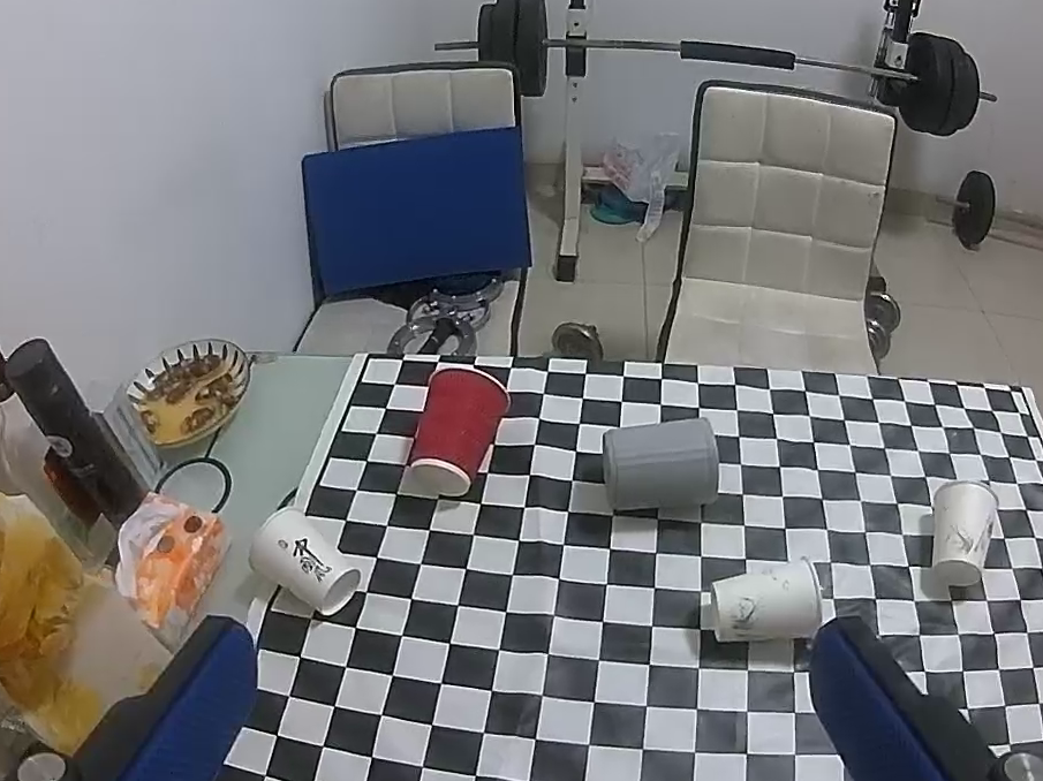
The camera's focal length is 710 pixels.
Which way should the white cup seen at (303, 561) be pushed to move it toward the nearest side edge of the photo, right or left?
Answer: left
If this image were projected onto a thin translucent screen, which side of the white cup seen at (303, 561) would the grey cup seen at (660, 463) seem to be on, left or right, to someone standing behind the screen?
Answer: left
